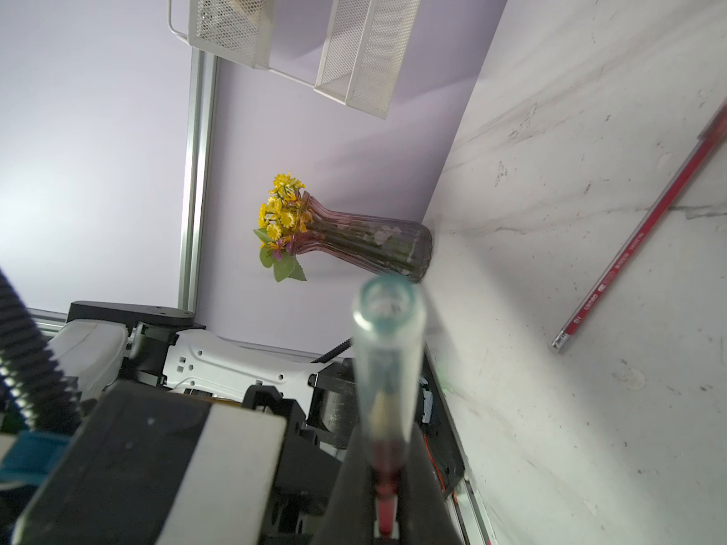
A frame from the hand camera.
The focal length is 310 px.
How much distance lies between the spot at pixel x=151, y=233 and the spot at pixel x=407, y=186, point to point in centimetres? A rough figure will do.
~47 cm.
How much distance lies between the spot at pixel x=150, y=281 and the spot at pixel x=308, y=374, point to point in centimetres? A rough figure will do.
~43 cm.
How much distance lies between the spot at pixel x=629, y=349 and the spot at pixel x=165, y=466, point to point in centimetres? A rough figure will do.
~24 cm.
What's the z-distance of the spot at pixel x=629, y=349 from the camera in centimetres? A rough figure will do.
~18 cm.
